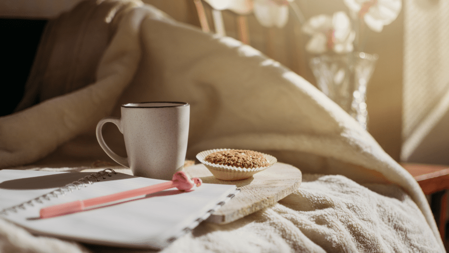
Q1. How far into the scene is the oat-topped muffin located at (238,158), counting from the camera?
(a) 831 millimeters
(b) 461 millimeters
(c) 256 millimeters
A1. (b)

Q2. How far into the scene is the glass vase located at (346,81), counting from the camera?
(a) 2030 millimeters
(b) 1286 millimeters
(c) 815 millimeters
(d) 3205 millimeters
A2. (c)

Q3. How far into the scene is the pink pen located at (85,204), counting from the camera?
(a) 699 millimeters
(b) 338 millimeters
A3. (b)

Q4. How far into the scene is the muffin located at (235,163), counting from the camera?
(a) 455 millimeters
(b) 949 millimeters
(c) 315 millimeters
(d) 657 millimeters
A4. (a)

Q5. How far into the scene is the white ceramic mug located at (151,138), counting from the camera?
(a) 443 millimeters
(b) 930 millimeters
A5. (a)

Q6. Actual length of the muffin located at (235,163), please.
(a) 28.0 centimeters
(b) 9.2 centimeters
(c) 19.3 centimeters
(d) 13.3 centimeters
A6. (b)

